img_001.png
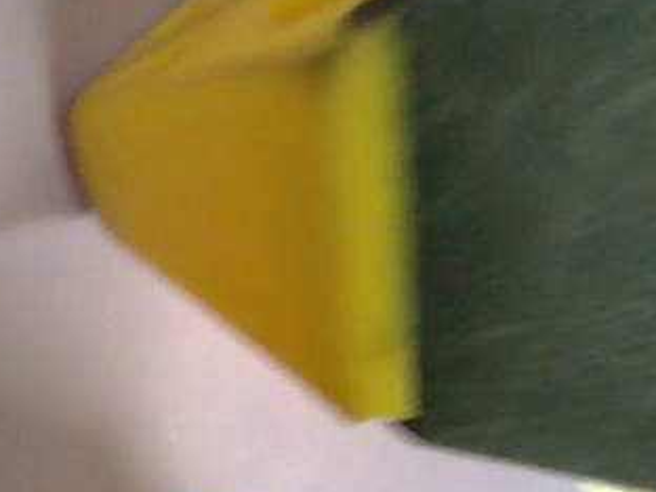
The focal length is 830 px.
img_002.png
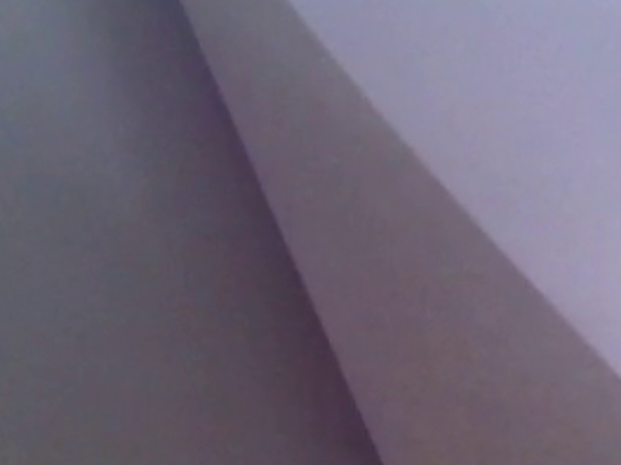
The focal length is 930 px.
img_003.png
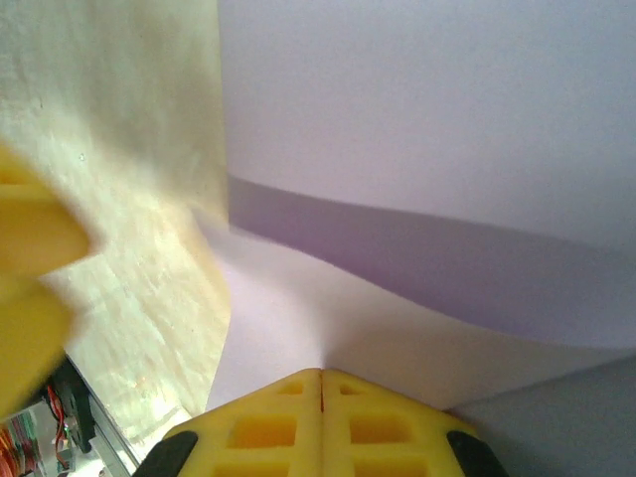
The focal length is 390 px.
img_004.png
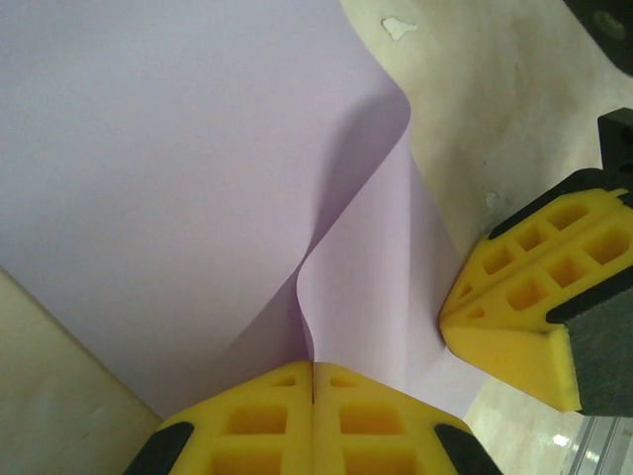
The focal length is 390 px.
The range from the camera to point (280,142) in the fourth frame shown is 9 centimeters.
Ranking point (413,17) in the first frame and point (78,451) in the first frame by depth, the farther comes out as point (78,451) in the first frame.
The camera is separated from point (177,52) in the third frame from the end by 9 centimeters.
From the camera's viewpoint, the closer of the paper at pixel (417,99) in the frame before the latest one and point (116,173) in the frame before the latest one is the paper at pixel (417,99) in the frame before the latest one.
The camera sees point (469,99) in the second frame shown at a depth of 10 centimeters.
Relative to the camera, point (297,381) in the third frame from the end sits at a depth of 9 centimeters.
